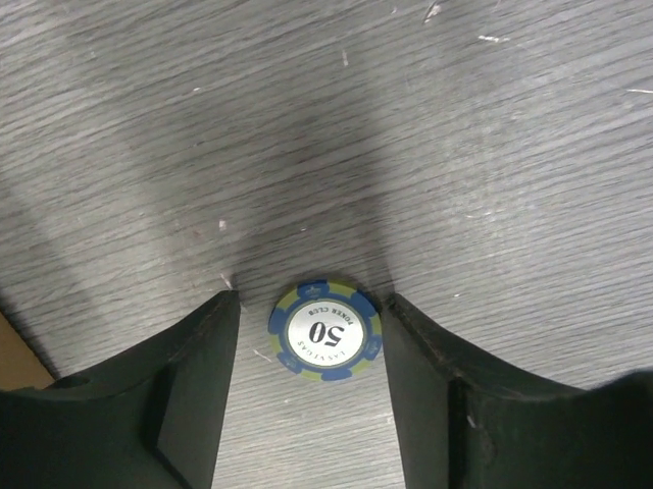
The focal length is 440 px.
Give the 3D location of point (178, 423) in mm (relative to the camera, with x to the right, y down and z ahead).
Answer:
(-30, 36, 86)

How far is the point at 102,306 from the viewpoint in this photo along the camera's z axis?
15.4 cm

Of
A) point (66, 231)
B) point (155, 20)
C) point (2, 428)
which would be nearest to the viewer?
point (2, 428)

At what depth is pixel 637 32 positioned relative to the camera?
0.393 feet

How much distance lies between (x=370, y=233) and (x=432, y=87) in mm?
47

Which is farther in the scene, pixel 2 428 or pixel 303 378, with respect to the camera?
pixel 303 378

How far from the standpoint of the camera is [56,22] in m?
0.122

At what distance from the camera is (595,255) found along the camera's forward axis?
14.3cm

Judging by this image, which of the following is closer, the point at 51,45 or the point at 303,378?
the point at 51,45

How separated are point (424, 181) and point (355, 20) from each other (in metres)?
0.050

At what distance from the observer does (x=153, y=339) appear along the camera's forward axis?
9.9 cm

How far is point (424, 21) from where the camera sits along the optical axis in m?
0.120

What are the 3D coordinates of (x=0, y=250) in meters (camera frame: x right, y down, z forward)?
(-0.112, 0.002, 0.147)

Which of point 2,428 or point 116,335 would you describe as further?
point 116,335

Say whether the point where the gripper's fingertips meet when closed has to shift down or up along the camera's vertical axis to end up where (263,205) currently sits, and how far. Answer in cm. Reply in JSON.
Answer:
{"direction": "up", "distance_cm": 3.2}

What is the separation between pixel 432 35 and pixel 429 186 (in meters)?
0.042

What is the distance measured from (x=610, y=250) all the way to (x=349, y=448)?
4.68 inches

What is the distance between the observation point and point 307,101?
128 mm

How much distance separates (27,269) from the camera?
5.88 inches

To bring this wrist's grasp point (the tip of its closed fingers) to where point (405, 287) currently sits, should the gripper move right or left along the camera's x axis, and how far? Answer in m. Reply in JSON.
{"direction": "right", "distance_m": 0.033}

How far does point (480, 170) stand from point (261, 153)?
6.6cm

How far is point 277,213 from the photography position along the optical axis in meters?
0.140

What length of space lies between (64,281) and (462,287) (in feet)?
0.449

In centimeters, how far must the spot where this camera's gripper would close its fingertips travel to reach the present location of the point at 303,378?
3.3

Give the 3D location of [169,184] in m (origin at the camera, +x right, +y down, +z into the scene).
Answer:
(-0.049, -0.019, 0.138)

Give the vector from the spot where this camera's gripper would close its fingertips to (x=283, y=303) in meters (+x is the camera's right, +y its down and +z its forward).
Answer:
(-0.008, 0.000, 0.000)

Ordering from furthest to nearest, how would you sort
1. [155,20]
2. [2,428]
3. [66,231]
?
[66,231] > [155,20] > [2,428]
